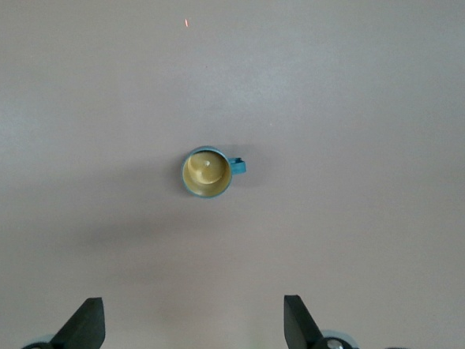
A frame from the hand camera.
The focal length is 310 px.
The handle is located 14 in from the end effector's fingertips.
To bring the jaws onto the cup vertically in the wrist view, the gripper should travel 2 in up.
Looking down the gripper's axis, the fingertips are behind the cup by 17 in.
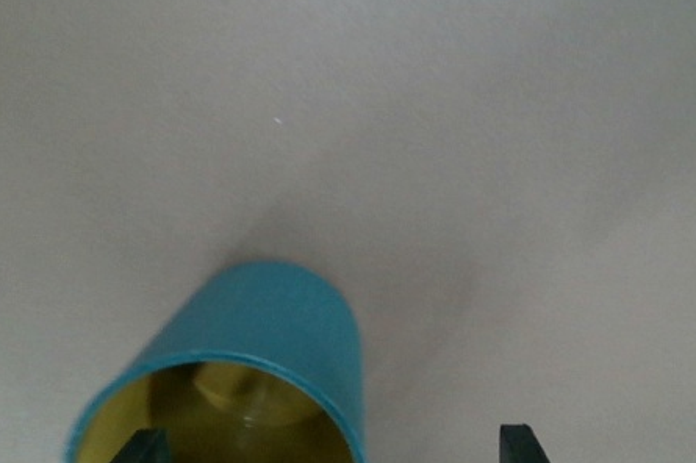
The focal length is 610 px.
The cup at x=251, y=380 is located 4 in from the end effector's fingertips.
